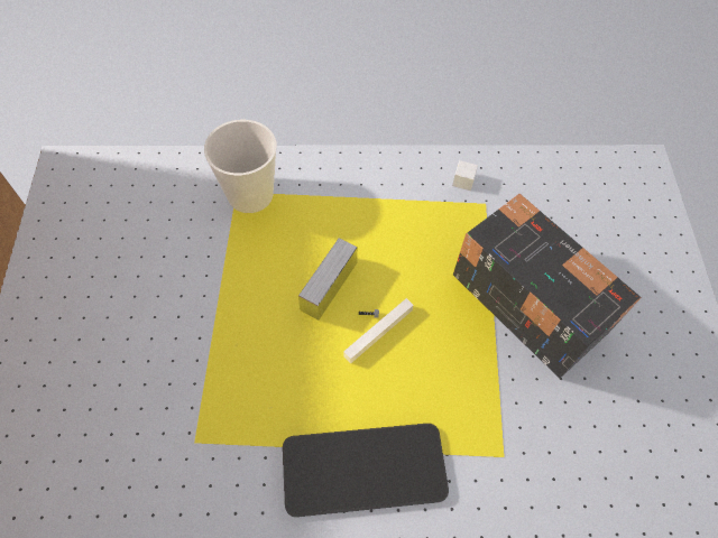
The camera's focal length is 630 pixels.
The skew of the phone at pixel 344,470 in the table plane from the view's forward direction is 82 deg.
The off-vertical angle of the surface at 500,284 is 0 deg.
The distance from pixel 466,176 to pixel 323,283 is 0.237 m.
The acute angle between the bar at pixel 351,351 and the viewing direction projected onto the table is 45 deg.
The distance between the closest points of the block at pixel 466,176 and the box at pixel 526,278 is 0.077 m.
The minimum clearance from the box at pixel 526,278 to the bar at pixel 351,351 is 0.068 m.
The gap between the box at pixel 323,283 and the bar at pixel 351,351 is 0.051 m.
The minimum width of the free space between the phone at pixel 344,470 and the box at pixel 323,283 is 0.129 m.
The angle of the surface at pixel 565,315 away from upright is 89 deg.
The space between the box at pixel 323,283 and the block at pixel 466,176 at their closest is 0.169 m.
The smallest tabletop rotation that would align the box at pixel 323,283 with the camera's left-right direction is 60 deg.
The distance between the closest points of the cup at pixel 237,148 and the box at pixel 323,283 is 0.108 m.
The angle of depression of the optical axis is 61 deg.
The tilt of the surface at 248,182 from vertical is 8 deg.
